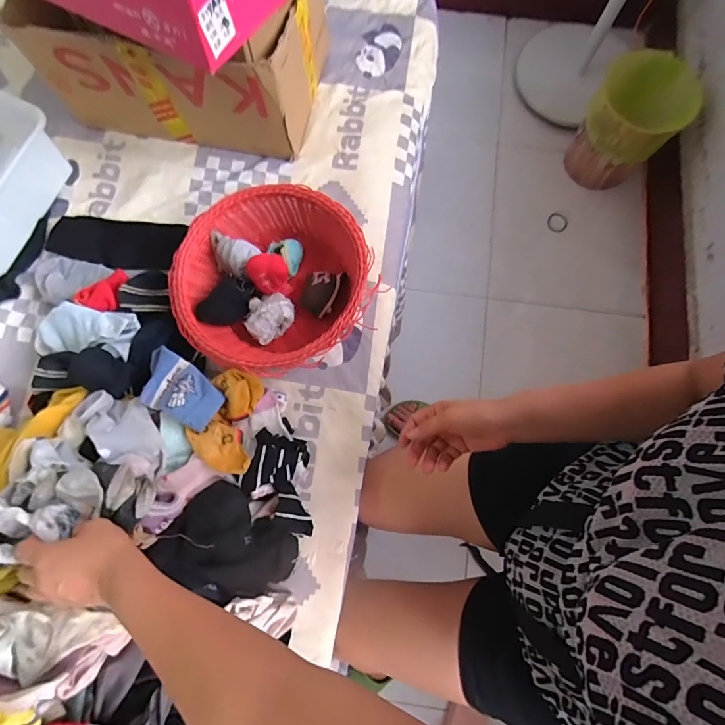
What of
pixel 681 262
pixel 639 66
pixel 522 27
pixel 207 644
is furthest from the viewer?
pixel 522 27

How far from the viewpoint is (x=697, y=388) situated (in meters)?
0.404

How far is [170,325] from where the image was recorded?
24.44 inches

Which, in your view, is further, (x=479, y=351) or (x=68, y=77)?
(x=479, y=351)

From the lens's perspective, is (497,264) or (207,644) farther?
(497,264)

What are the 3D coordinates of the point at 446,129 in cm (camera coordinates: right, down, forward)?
(28.6, -79.2, 140.9)

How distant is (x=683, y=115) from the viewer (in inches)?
38.32

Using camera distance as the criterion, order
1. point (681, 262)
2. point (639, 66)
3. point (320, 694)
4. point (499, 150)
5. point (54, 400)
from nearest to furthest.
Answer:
1. point (320, 694)
2. point (54, 400)
3. point (639, 66)
4. point (681, 262)
5. point (499, 150)

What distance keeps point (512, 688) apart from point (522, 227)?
107.1 centimetres

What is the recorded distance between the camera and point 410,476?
25.08 inches

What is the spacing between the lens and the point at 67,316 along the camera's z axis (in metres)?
0.601

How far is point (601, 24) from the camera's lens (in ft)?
4.212

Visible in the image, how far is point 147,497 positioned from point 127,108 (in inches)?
24.44

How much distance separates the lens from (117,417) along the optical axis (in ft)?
1.773

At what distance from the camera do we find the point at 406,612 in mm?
593

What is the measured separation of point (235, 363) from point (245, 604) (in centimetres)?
30.9

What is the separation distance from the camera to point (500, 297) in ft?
3.705

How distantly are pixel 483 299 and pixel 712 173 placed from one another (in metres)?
0.630

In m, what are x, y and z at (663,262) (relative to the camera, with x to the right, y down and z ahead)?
(0.773, -0.258, 1.063)

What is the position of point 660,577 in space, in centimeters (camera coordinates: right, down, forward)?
(17.8, 12.9, 24.8)

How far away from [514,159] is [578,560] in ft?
3.876

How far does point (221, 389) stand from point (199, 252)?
21.9cm

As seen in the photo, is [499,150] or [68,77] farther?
[499,150]
